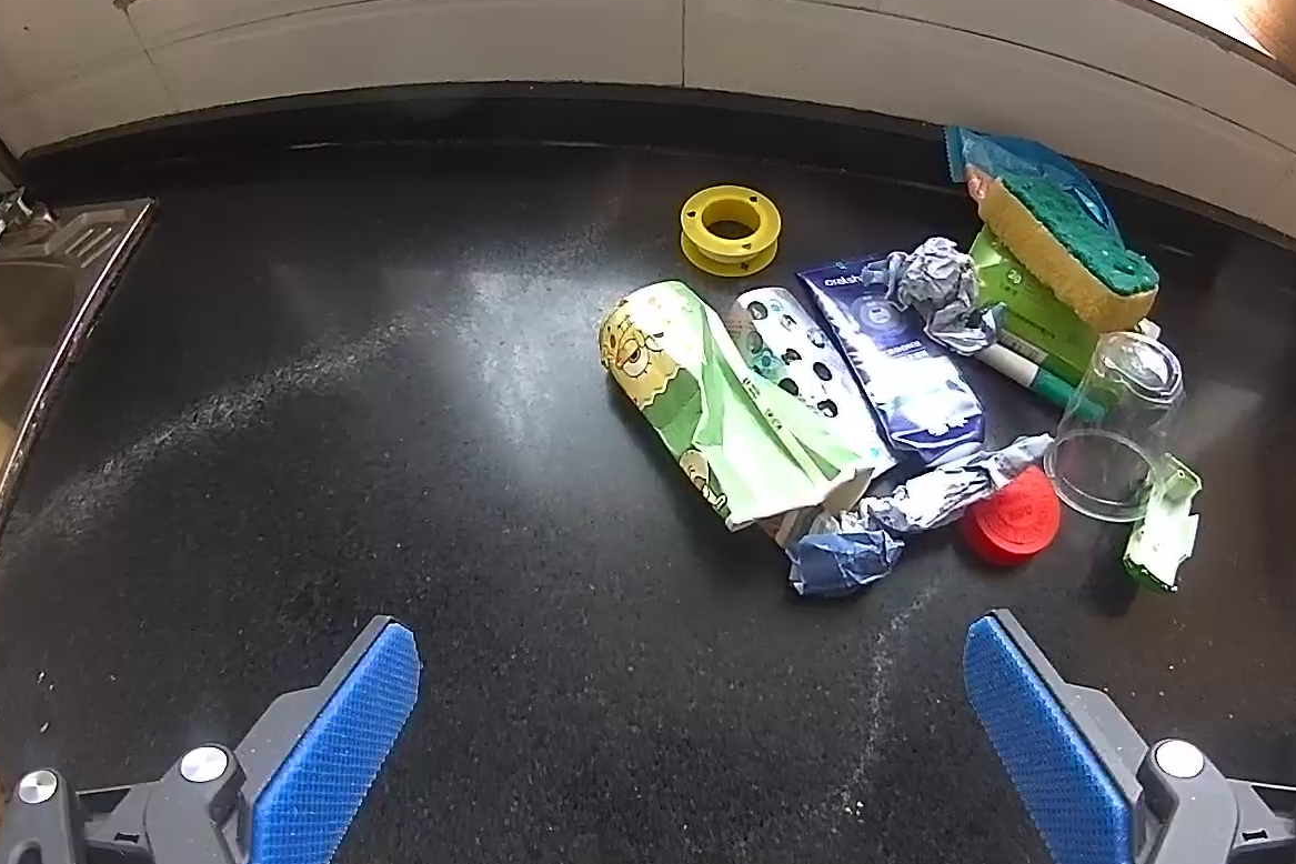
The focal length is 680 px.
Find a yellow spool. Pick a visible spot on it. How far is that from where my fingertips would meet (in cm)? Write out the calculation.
Where the fingertips would meet: at (681, 607), depth ≈ 13.1 cm
Yellow spool: at (725, 207), depth ≈ 37.5 cm
Ahead = object depth - fingertip depth = 37.5 - 13.1 = 24.4 cm
Right of the fingertips ≈ 2.5 cm
Down from the fingertips ≈ -16.2 cm
Straight-line distance = √(ahead² + right² + down²) = √(24.4² + 2.5² + (-16.2)²) = 29.4 cm
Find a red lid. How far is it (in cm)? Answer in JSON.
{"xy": [1015, 522], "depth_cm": 28.5}
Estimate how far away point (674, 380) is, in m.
0.287
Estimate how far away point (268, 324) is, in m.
0.356
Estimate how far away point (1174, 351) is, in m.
0.351
